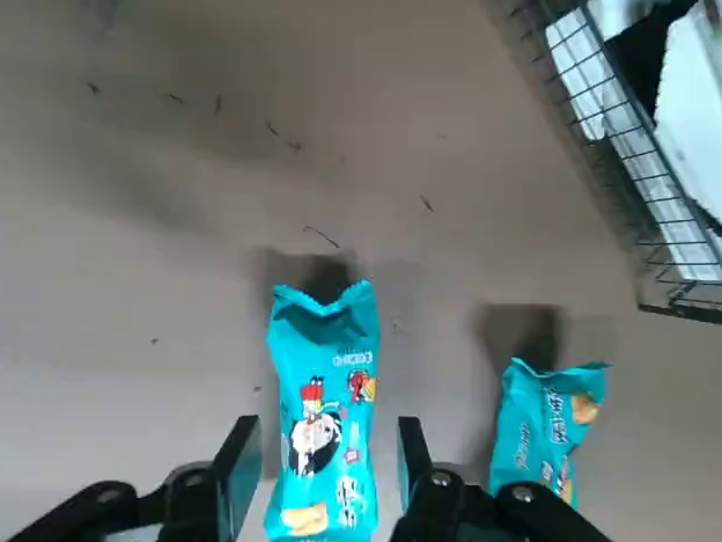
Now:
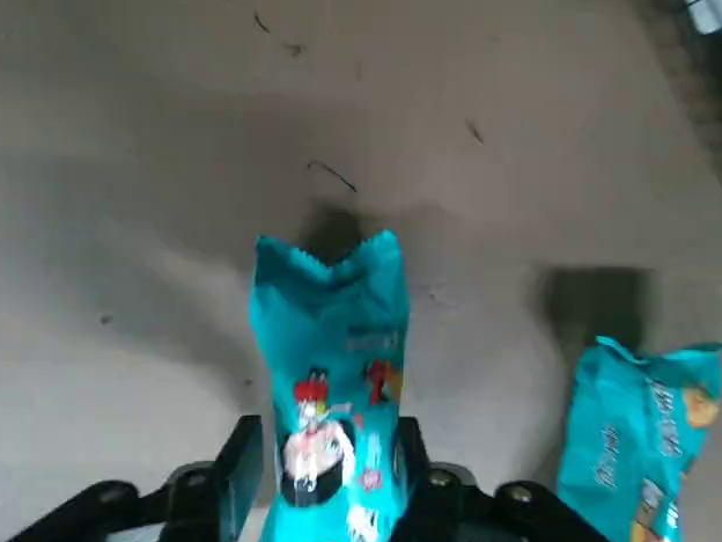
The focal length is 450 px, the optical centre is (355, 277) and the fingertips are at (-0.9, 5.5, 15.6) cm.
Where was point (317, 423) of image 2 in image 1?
[315, 415]
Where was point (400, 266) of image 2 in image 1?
[374, 305]
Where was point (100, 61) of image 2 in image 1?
[157, 157]
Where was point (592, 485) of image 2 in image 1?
[512, 468]
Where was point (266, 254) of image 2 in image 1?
[280, 296]
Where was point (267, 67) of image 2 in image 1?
[276, 159]
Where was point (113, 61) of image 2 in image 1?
[167, 157]
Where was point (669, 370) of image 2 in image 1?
[566, 381]
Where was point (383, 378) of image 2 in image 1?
[361, 384]
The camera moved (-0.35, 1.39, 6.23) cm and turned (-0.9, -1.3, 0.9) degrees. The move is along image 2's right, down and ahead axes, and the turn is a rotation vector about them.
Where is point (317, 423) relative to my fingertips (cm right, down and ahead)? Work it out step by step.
Match in image 1: (315, 415)
Lens distortion: small
Without the rotation = (315, 415) rotated by (0.9, 1.3, -0.9) degrees = (328, 408)
Disparity in y = 408 - 423 = -15 px
Pixels from centre = 408 - 277 = 131 px
Depth = (focal length * move down - pixels from centre * move ahead) / disparity = (450 * 1.39 - 131 * 6.23) / (-15) = (625.5 - 816.13) / (-15) = -190.63 / (-15) = 12.7 cm
Right of the camera = (x - centre x) * depth / focal length = (317 - 355) * 12.7 / 450 = -1.1 cm
Down from the camera = (y - centre y) * depth / focal length = (423 - 277) * 12.7 / 450 = 4.1 cm
Offset = (right, down, depth) - fingertips = (-1.1, 4.1, 12.7) - (-0.9, 5.5, 15.6) = (-0.2, -1.4, -2.9) cm
Between the fingers? maybe
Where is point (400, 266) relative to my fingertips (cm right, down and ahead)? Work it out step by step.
Match in image 1: (374, 305)
Lens distortion: small
Without the rotation = (374, 305) rotated by (0.9, 1.3, -0.9) degrees = (385, 298)
Disparity in y = 298 - 266 = 32 px
Pixels from centre = 298 - 277 = 21 px
Depth = (focal length * move down - pixels from centre * move ahead) / disparity = (450 * 1.39 - 21 * 6.23) / 32 = (625.5 - 130.83) / 32 = 494.67 / 32 = 15.5 cm
Right of the camera = (x - centre x) * depth / focal length = (400 - 355) * 15.5 / 450 = 1.6 cm
Down from the camera = (y - centre y) * depth / focal length = (266 - 277) * 15.5 / 450 = -0.4 cm
Offset = (right, down, depth) - fingertips = (1.6, -0.4, 15.5) - (-0.9, 5.5, 15.6) = (2.5, -5.9, -0.1) cm
Between the fingers? no
